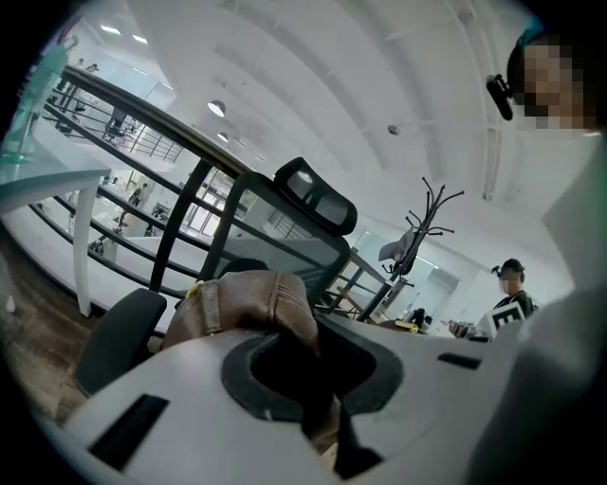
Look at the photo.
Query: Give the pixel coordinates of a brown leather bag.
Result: (248, 305)
